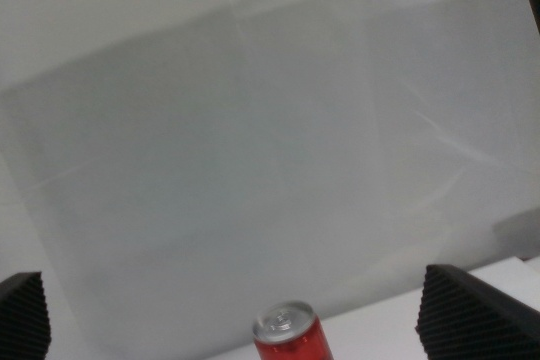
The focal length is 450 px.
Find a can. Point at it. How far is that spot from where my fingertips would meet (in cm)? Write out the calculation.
Where the fingertips would meet: pixel (241, 304), depth ≈ 11.9 cm
Can: pixel (290, 339), depth ≈ 31.3 cm
Forward = object depth - fingertip depth = 31.3 - 11.9 = 19.4 cm
Right of the fingertips ≈ 4.6 cm
Down from the fingertips ≈ 7.6 cm
Distance = √(forward² + right² + down²) = √(19.4² + 4.6² + 7.6²) = 21.3 cm
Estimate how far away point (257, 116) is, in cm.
56.4
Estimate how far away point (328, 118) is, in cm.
56.9
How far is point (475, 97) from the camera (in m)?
0.576
